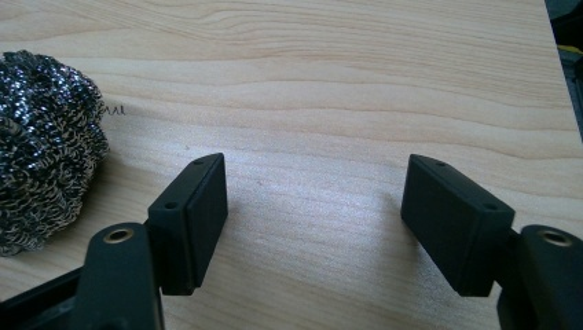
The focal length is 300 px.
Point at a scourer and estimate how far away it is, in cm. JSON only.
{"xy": [44, 145], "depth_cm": 7.7}
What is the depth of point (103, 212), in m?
0.11
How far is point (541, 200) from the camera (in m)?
0.11
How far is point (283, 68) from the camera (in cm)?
14.1
